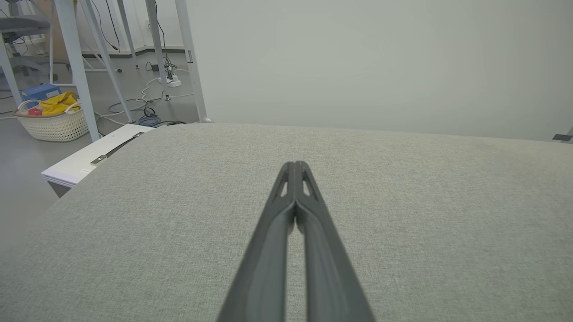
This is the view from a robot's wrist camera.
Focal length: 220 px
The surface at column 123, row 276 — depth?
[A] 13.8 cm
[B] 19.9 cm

[B] 19.9 cm

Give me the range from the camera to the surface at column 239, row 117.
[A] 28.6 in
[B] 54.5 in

[A] 28.6 in

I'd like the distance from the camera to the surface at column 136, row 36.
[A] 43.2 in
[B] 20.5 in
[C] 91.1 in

[C] 91.1 in

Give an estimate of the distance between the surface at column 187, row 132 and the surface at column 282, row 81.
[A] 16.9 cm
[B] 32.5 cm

[B] 32.5 cm

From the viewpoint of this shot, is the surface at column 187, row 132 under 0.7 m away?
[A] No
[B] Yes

[B] Yes

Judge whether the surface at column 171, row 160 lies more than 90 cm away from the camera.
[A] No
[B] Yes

[A] No

